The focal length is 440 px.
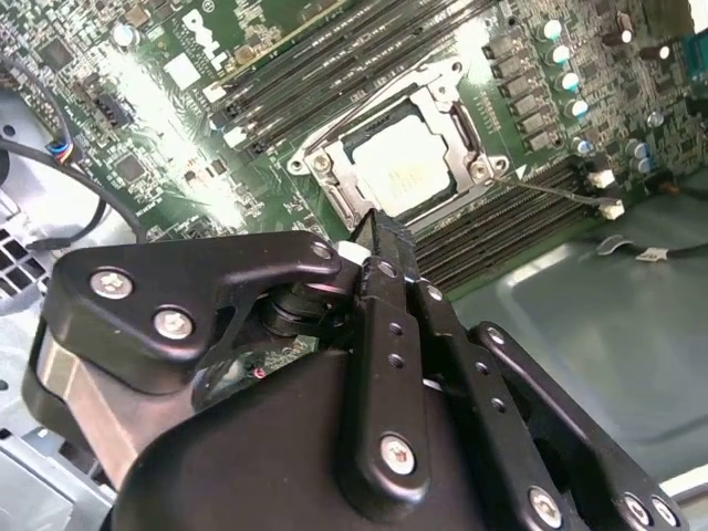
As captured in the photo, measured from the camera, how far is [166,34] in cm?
20.4

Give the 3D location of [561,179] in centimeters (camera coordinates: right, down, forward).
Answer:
(11.6, -4.6, 24.1)

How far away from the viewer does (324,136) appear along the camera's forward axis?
8.87 inches

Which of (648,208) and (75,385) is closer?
(75,385)

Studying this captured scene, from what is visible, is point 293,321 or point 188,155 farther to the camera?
point 188,155

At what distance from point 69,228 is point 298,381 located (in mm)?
235

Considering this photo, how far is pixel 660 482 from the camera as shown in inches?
5.15

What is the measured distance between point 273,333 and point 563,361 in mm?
146

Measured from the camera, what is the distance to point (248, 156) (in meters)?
0.212

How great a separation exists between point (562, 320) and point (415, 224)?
9.1 cm

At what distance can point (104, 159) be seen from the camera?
0.226 m

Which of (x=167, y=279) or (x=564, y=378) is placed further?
(x=564, y=378)

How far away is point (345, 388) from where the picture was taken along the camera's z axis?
3.20 inches

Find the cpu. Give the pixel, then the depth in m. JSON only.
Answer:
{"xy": [404, 166], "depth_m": 0.228}

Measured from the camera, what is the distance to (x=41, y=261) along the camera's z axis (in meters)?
0.254

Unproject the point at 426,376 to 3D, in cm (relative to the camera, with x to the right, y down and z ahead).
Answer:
(1.8, 2.8, 10.8)

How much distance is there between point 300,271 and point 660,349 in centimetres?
15.7

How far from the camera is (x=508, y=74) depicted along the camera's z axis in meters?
0.216
